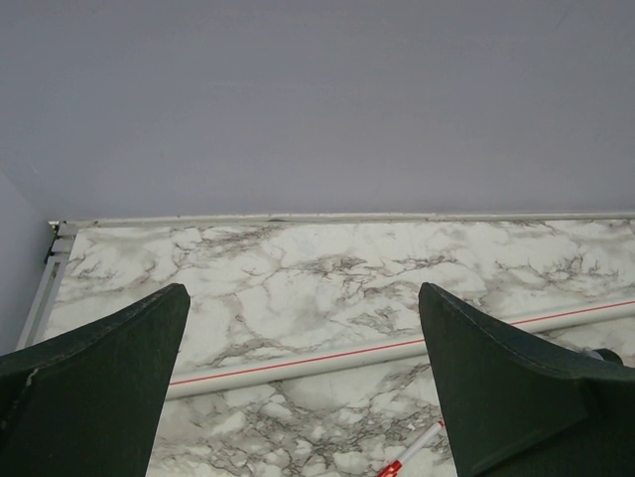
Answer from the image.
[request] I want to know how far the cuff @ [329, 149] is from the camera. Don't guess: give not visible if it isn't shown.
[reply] not visible
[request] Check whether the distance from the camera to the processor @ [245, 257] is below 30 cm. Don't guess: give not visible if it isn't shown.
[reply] not visible
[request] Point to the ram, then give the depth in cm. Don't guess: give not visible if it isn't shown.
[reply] not visible
[request] What's the depth to the surface at [230, 340]?
[reply] 50.9 cm
[request] Camera-to-surface at [52, 278] range?
[reply] 55.3 cm
